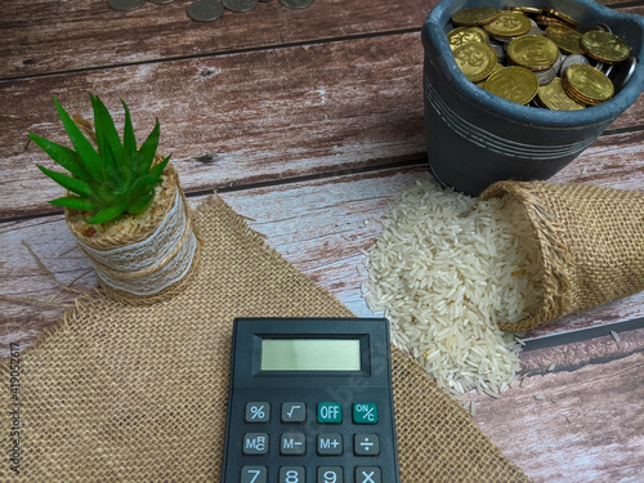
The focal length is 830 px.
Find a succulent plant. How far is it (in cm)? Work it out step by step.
Pixel: (104, 166)
Edges: (30, 133), (153, 197)
Apparent size = sqrt((153 - 30)**2 + (197 - 133)**2) = 139 px
Actual size ~ 5.3 cm
Depth = focal length * actual size / apparent size = 830 * 5.3 / 139 = 31.6 cm
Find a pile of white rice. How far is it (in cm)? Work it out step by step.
Pixel: (455, 285)
Edges: (429, 179), (483, 390)
Apparent size = sqrt((483 - 429)**2 + (390 - 179)**2) = 218 px
Actual size ~ 9.5 cm
Depth = focal length * actual size / apparent size = 830 * 9.5 / 218 = 36.2 cm
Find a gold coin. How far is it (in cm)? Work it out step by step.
Pixel: (513, 84)
Edges: (486, 81), (537, 86)
Apparent size = sqrt((537 - 486)**2 + (86 - 81)**2) = 51 px
Actual size ~ 2.2 cm
Depth = focal length * actual size / apparent size = 830 * 2.2 / 51 = 35.8 cm
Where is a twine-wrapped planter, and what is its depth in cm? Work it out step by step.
Pixel: (144, 247)
Edges: (97, 272), (192, 222)
Apparent size = sqrt((192 - 97)**2 + (272 - 222)**2) = 107 px
Actual size ~ 4.3 cm
Depth = focal length * actual size / apparent size = 830 * 4.3 / 107 = 33.4 cm
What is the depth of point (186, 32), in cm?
45.2
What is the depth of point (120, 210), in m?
0.31
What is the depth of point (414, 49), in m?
0.45
